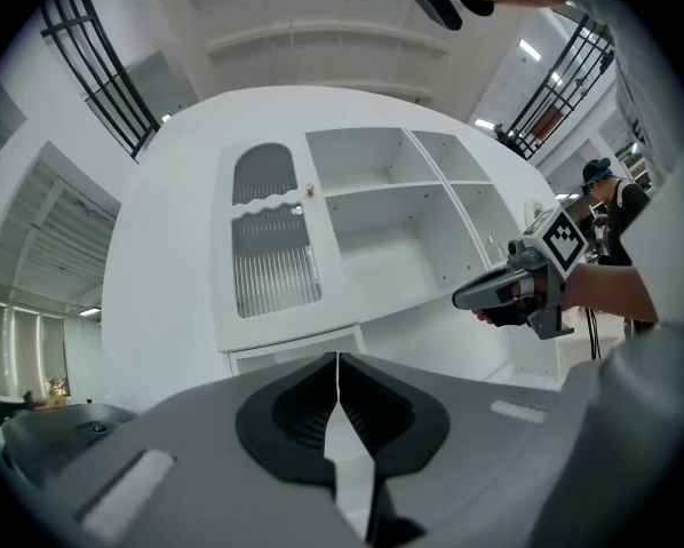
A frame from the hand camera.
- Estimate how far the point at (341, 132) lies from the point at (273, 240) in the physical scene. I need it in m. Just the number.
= 0.493
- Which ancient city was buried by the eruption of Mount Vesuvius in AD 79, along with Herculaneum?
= Pompeii
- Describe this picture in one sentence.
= A wide fisheye view over a gripper shows a tall white cabinet with shelves, a hand-held device with a black-and-white marker on the right, and a person in dark clothes in the background.
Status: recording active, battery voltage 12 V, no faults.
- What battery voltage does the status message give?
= The battery voltage is 12 V.
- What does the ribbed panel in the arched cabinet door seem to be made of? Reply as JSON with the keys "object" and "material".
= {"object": "ribbed door panel", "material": "clear glass or plastic"}
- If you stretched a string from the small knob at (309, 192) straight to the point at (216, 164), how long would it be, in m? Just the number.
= 0.794
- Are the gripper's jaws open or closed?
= The gripper looks closed, with its tips together.
